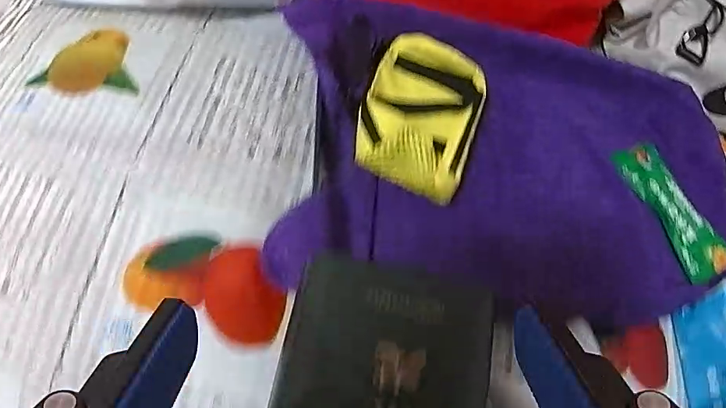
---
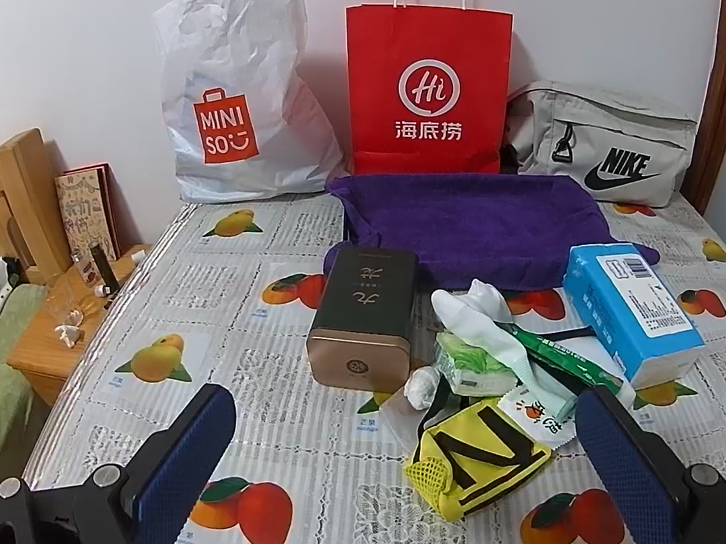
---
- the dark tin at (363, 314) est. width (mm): 77
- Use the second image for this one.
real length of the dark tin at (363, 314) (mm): 132
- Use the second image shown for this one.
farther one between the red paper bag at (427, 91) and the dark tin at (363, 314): red paper bag
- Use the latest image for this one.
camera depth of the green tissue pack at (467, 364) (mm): 295
